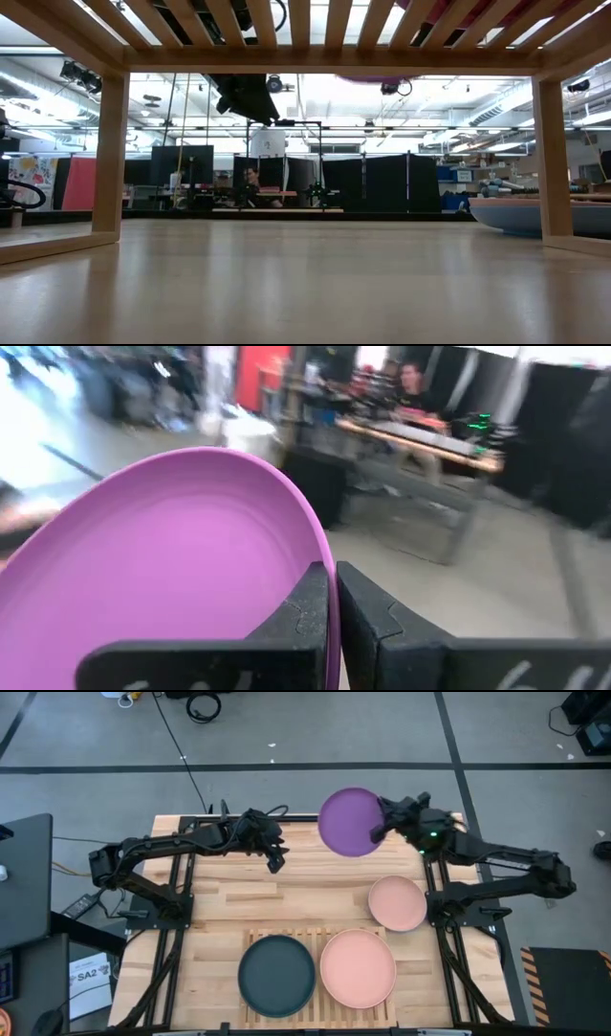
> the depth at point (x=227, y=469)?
16 cm
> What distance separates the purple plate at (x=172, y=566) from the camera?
15 cm
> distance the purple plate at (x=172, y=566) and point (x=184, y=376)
517 cm
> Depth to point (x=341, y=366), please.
270 cm
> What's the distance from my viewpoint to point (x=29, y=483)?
253 cm
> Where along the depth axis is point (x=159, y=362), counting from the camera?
435 cm
